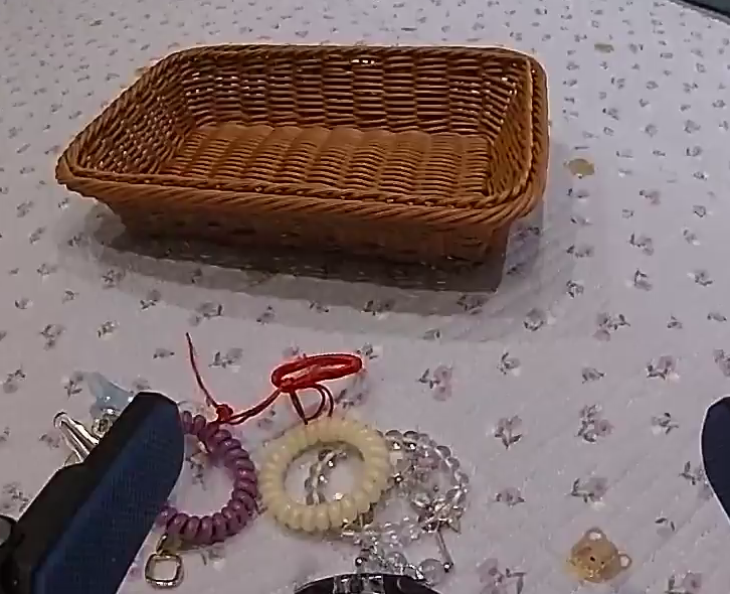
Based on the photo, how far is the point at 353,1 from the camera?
2.259ft

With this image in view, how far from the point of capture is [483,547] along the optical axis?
217 millimetres

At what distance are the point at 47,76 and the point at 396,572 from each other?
24.10 inches

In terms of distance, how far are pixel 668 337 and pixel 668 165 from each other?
211 mm

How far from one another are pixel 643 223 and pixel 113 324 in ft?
1.033

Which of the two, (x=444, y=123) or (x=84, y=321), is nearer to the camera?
(x=84, y=321)

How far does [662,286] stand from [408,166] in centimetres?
17.6

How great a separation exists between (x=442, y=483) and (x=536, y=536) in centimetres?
4.3

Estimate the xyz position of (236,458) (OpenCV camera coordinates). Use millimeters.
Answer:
(-54, 67, 249)

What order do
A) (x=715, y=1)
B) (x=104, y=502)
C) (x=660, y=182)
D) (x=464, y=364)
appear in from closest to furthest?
(x=104, y=502)
(x=464, y=364)
(x=660, y=182)
(x=715, y=1)

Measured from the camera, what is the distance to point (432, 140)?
419mm

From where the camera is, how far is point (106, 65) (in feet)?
1.941

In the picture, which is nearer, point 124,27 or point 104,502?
point 104,502

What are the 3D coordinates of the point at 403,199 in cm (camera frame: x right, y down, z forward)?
(1.8, -4.5, 28.7)

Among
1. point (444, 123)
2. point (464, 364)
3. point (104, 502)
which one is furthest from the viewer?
point (444, 123)

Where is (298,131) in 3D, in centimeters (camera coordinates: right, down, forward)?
(-5.1, -12.0, 44.3)

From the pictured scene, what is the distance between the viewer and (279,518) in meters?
0.233

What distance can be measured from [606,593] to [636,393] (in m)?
0.100

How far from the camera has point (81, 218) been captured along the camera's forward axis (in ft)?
1.281

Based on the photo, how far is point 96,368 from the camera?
0.294m

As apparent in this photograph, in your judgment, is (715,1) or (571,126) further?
(715,1)

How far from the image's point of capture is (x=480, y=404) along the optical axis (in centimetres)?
26.9

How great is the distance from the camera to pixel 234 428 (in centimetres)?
27.2
